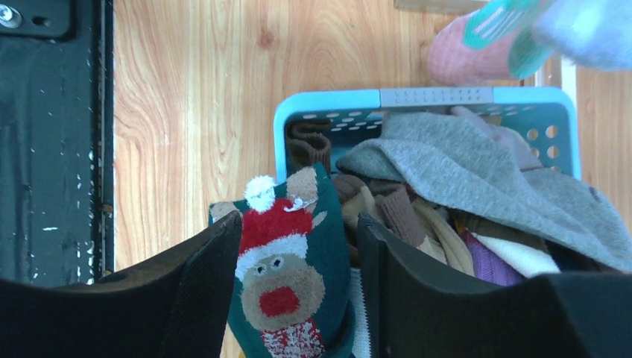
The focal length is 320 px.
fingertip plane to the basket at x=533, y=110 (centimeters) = 10.6
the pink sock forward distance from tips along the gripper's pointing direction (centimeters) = 9.6
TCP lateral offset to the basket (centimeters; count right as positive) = 16.7
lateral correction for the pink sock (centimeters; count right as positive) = 9.6
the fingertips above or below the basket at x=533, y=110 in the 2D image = below
